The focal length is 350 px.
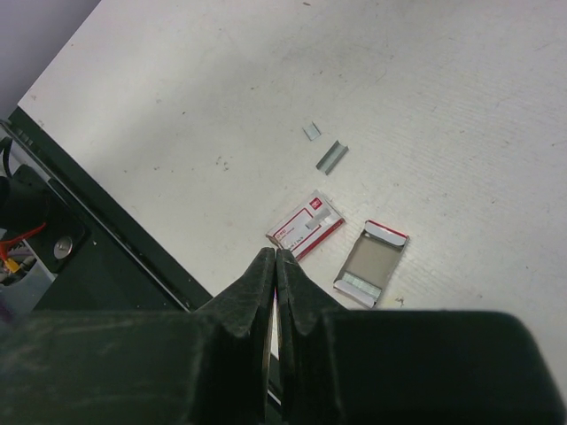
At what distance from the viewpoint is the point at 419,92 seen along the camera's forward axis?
1.132 ft

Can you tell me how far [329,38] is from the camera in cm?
40.5

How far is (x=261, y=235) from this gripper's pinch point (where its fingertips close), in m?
0.21

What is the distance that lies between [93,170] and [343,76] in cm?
35.1

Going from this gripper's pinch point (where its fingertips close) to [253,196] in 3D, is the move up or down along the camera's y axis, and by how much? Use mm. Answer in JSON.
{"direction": "up", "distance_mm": 35}

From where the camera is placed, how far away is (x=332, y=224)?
0.32m

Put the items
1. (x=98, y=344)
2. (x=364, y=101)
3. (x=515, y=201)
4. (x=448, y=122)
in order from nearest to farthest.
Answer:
(x=98, y=344) → (x=515, y=201) → (x=448, y=122) → (x=364, y=101)

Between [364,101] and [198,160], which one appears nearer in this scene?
[364,101]

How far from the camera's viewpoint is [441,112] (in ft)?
1.08

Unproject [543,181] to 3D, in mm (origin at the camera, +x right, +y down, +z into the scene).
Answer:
(214, -25, 282)

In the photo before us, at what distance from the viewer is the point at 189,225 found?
0.39 m

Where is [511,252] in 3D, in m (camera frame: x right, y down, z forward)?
(0.183, 0.033, 0.274)

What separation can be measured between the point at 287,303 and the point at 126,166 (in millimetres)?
428

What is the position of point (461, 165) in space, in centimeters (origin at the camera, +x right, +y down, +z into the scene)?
(16.0, -4.1, 30.9)

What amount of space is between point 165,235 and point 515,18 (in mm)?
424

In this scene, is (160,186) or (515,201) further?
(160,186)

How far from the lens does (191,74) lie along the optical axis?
46.6 cm

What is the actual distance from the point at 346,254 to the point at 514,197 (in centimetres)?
14.7

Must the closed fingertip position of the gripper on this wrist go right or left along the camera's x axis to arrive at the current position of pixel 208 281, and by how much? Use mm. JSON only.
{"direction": "left", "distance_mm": 72}

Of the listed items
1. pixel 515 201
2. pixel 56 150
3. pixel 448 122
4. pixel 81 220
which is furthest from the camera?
pixel 56 150

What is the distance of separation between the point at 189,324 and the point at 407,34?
41.7 centimetres

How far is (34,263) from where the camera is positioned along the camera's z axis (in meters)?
0.46

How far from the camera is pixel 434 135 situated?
0.33 metres

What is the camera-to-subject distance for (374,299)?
29.5 centimetres

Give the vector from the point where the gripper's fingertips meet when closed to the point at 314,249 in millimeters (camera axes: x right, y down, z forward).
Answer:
(34, 17, 182)

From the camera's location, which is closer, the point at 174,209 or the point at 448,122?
the point at 448,122

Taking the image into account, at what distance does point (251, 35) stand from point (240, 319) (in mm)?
453
